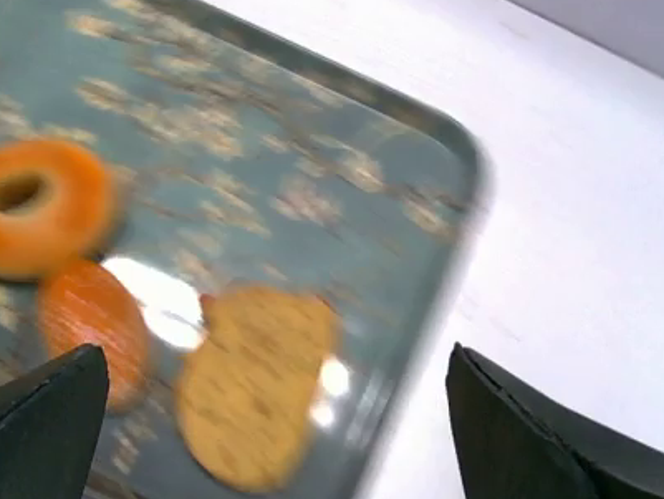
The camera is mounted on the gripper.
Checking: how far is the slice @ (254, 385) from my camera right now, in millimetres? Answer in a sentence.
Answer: Its depth is about 358 millimetres.
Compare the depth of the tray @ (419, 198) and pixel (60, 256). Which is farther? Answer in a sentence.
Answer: The tray @ (419, 198) is the farther one.
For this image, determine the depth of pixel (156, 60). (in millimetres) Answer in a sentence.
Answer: The camera is 435 millimetres from pixel (156, 60).
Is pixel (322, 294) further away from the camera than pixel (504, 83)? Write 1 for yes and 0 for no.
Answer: 0
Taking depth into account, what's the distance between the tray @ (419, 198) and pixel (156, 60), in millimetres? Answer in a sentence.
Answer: It comes to 198 millimetres.
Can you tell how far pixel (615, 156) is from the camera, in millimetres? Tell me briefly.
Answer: Maybe 467 millimetres.
